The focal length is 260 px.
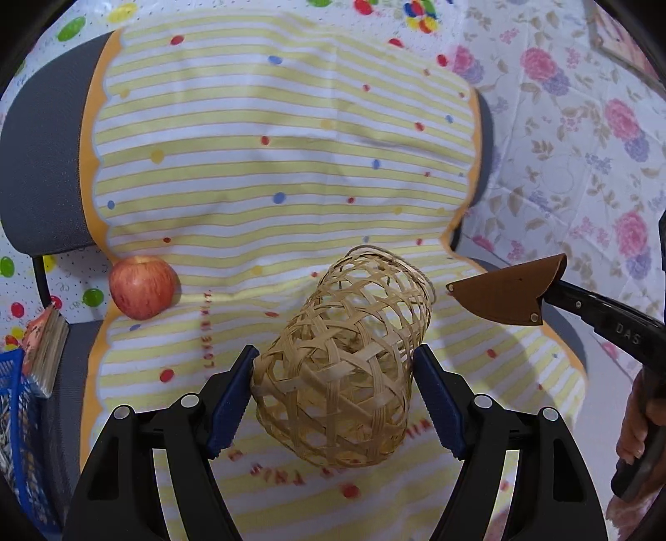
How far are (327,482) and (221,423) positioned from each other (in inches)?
3.89

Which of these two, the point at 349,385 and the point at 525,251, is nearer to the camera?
the point at 349,385

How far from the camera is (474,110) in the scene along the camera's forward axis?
0.334 m

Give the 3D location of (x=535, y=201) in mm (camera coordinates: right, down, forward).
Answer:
(498, -204, 471)

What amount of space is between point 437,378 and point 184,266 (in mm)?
285

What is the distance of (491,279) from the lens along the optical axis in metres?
0.190

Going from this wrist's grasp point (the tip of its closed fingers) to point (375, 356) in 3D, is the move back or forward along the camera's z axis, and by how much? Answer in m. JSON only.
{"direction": "back", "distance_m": 0.038}

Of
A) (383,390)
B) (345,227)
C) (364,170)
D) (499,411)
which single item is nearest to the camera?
(499,411)

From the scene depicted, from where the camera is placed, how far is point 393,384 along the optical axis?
0.289 feet

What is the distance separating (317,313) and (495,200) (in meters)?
0.674

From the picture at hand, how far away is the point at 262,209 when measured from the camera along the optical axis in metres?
0.265

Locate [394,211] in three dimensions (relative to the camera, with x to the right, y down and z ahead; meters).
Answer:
(0.089, -0.107, 0.366)

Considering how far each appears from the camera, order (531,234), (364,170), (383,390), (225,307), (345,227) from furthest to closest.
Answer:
(531,234)
(345,227)
(364,170)
(225,307)
(383,390)

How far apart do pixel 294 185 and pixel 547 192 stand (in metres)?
0.597

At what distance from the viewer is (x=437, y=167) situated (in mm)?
349

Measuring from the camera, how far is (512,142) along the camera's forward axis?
465 millimetres

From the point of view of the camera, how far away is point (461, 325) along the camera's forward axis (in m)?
0.283

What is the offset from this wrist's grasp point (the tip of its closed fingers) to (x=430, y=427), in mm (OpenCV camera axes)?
(70, 70, 26)

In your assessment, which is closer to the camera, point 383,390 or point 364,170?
point 383,390

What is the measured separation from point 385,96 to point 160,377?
40.2cm

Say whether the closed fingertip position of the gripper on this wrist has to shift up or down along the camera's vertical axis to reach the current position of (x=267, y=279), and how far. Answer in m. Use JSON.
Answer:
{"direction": "up", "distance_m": 0.041}

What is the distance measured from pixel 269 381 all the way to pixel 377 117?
31.7 centimetres

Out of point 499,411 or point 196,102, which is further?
point 196,102

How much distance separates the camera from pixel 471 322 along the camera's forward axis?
0.956ft

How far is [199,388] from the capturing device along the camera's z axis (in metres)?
0.172

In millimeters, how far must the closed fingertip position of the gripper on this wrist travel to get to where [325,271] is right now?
225

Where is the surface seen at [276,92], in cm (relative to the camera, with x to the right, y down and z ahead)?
(-5.9, -19.2, 20.0)
